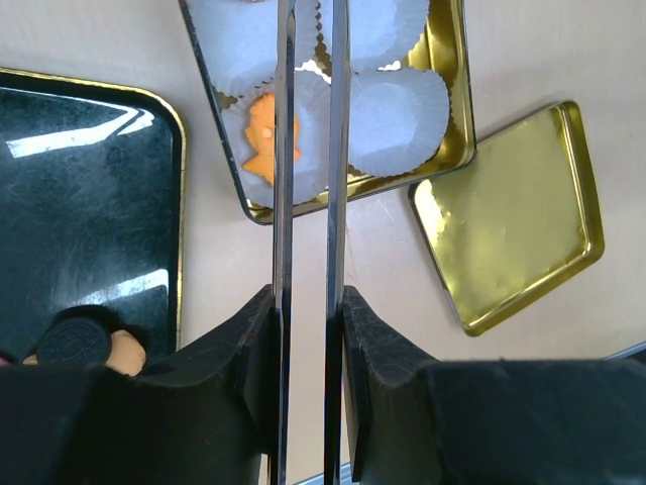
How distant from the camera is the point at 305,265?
33.1cm

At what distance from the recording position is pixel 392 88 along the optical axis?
29.4 cm

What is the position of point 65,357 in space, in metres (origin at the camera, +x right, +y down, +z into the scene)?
(-0.181, 0.076, 0.271)

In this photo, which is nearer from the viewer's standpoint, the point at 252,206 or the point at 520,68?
the point at 252,206

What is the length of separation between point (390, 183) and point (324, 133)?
0.061 meters

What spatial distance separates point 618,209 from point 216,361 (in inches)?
18.49

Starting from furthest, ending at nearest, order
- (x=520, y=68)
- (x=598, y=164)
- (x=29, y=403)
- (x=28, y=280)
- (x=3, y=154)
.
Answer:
(x=598, y=164) → (x=520, y=68) → (x=28, y=280) → (x=3, y=154) → (x=29, y=403)

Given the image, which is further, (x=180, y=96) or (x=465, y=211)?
(x=465, y=211)

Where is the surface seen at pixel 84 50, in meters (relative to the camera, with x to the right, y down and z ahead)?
(-0.152, -0.124, 0.246)

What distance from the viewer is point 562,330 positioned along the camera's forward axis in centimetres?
44.1

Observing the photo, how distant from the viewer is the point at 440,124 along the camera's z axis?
30.2 cm

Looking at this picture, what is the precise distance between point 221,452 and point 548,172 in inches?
15.49

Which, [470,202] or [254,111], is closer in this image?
[254,111]

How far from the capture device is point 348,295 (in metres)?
0.126

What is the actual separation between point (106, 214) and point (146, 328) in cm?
9.3

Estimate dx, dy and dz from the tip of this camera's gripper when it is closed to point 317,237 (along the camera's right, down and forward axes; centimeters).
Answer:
(-0.1, -2.5, 17.7)

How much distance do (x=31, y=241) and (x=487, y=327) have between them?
1.284 feet

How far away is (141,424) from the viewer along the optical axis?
45 millimetres

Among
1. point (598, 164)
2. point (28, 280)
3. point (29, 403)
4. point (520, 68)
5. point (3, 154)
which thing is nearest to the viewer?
point (29, 403)

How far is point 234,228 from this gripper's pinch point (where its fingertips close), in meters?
0.172

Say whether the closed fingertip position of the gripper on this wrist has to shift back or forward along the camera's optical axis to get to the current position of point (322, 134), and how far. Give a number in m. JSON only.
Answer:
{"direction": "forward", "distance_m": 0.142}

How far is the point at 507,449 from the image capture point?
2.9cm

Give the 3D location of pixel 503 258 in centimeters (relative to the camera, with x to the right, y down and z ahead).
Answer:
(17.3, 1.0, 38.5)

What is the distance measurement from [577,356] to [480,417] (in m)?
0.529

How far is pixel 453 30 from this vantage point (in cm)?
26.4

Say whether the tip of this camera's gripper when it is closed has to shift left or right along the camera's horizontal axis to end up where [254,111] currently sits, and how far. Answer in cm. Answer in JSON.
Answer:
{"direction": "left", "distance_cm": 4.2}

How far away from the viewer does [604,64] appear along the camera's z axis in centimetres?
35.2
